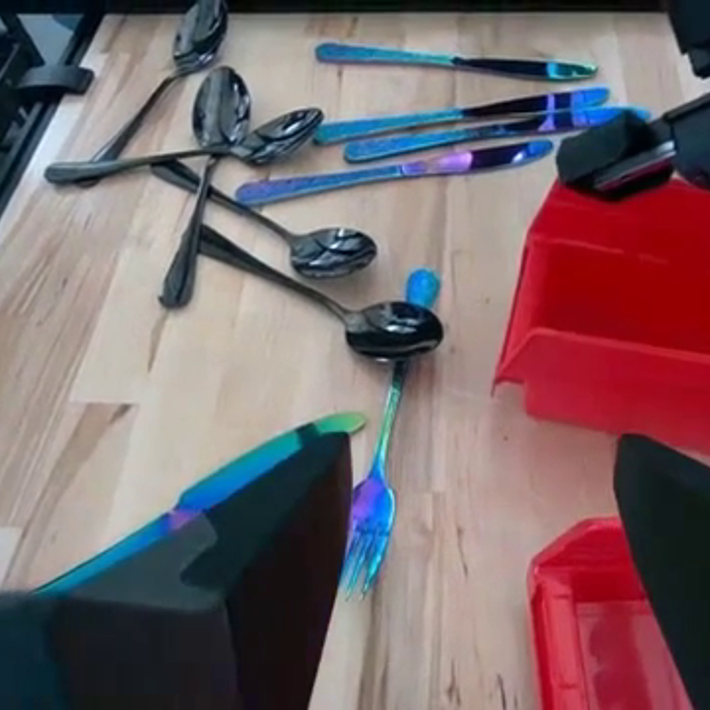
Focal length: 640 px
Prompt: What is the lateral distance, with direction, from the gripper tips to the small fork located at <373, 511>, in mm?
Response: Should be 39 mm left.

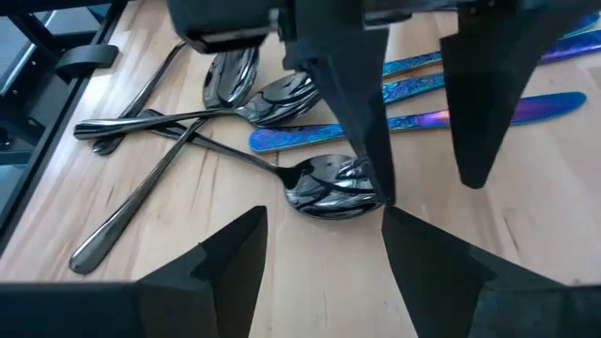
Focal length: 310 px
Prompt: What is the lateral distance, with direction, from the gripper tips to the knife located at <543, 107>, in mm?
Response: Should be 149 mm right.

